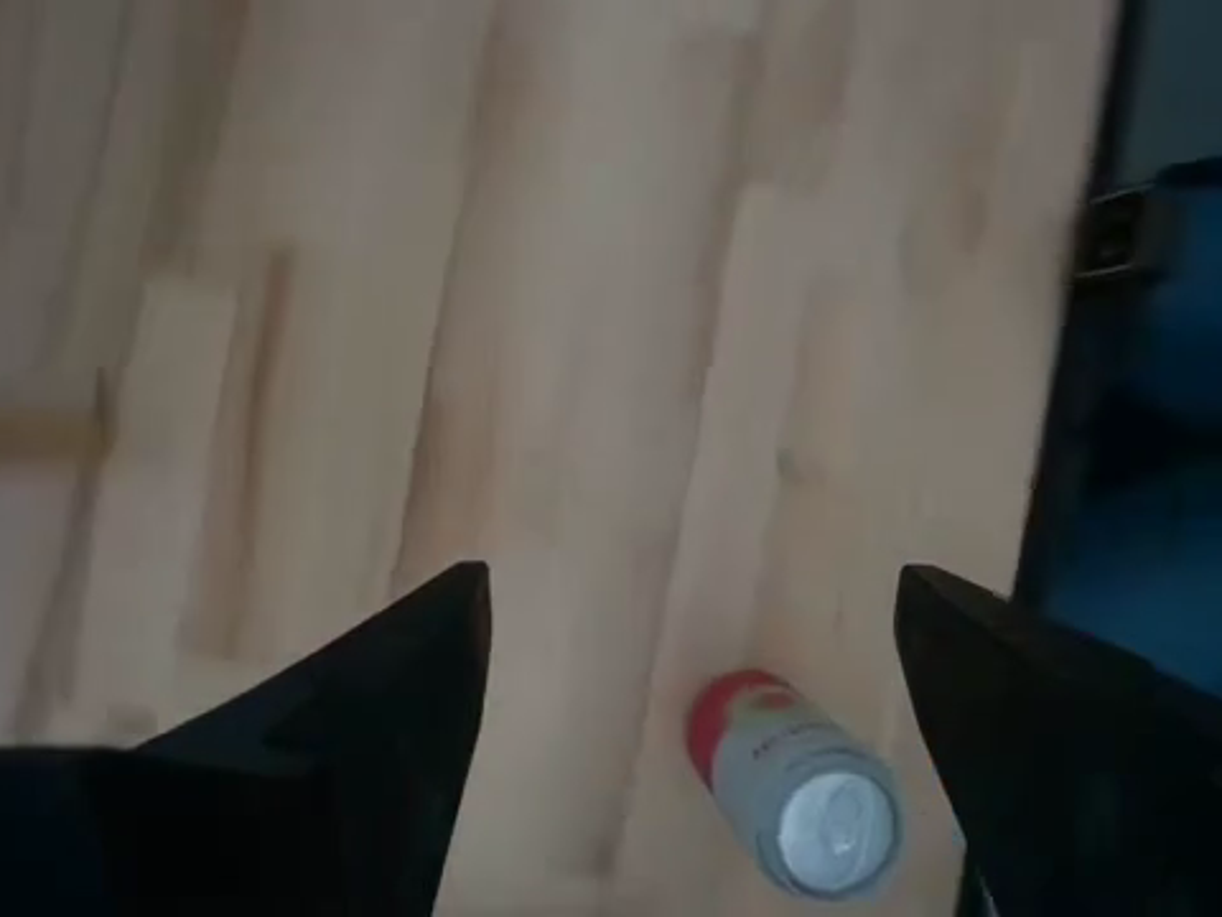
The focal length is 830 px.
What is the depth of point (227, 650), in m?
0.382
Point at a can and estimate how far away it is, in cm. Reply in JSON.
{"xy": [805, 793], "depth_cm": 31.3}
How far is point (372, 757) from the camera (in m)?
0.067
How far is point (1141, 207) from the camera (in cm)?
41.6
